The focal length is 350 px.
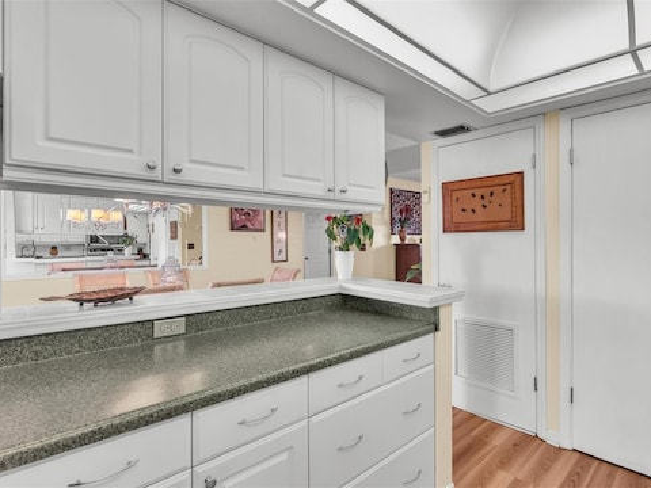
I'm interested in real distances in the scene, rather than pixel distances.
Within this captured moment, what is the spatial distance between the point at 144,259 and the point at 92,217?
91 cm

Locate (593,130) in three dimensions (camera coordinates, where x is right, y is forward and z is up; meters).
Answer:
(1.55, 1.96, 0.65)

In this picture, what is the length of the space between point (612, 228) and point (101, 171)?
243 centimetres

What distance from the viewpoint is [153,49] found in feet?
4.13

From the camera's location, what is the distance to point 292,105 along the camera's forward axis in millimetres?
1603

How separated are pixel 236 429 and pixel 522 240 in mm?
2069

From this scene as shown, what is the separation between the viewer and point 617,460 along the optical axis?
1.91 m

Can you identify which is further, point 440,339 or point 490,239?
point 490,239

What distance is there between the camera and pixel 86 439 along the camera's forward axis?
80 cm

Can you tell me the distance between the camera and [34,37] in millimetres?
1067

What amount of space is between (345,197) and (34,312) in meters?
1.33

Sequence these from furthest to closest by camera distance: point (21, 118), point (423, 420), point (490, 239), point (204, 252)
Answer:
point (204, 252) > point (490, 239) > point (423, 420) > point (21, 118)

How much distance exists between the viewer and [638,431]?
72.5 inches

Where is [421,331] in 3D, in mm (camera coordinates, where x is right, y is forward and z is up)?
(443, 1598, -400)

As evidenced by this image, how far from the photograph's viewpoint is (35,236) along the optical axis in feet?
14.5

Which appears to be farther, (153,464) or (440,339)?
(440,339)

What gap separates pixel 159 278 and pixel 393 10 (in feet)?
13.6

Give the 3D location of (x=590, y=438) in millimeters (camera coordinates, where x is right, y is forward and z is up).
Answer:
(1574, 2006, -1152)

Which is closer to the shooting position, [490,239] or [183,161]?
[183,161]

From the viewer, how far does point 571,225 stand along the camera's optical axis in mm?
2050

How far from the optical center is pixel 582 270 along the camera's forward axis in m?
2.01

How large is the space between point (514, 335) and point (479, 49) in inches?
69.7

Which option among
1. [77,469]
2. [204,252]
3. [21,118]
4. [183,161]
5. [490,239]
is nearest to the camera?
[77,469]
